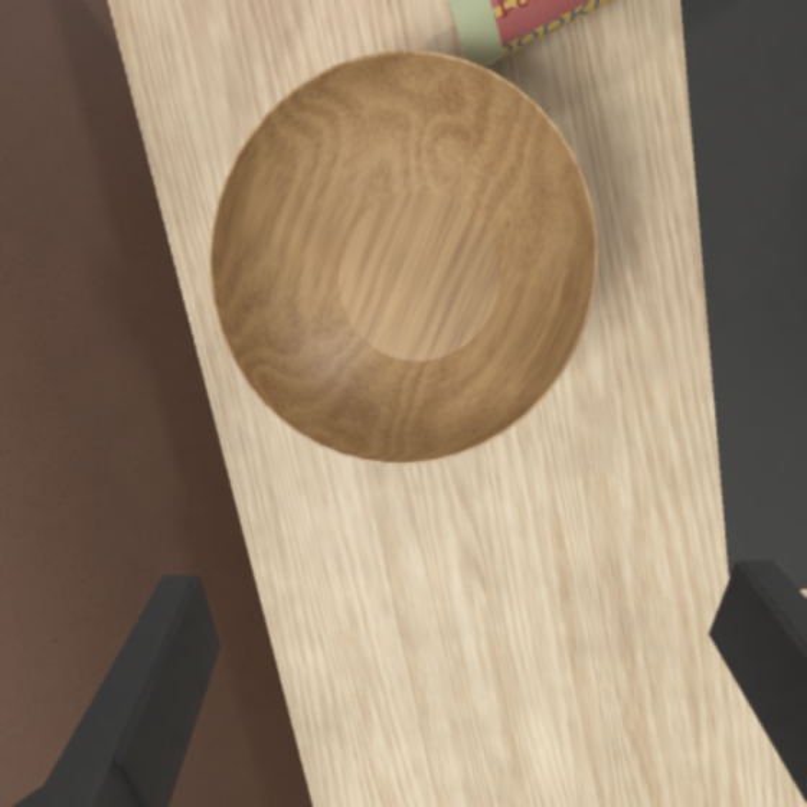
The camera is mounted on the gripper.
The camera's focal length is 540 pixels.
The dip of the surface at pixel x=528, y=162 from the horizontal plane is 53°.
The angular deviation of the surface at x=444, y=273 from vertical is 90°.
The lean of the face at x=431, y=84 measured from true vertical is 24°.
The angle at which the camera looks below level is 73°.
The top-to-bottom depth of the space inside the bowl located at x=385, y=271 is 5 cm.
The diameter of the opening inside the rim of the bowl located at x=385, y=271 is 17 cm.
